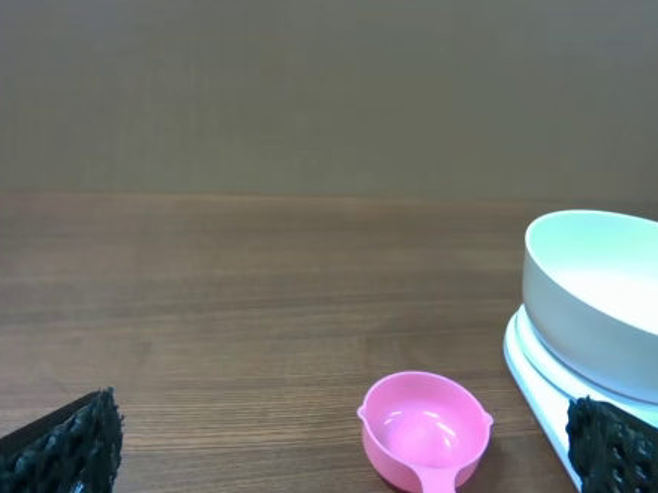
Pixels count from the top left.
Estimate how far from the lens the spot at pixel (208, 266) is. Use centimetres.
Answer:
47.1 cm
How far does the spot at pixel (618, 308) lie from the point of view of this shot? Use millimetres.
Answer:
366 mm
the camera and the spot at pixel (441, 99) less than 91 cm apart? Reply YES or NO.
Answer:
YES
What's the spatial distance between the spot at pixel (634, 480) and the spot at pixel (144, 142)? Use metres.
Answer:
0.588 m
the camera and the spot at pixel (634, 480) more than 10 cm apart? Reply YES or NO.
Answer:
NO
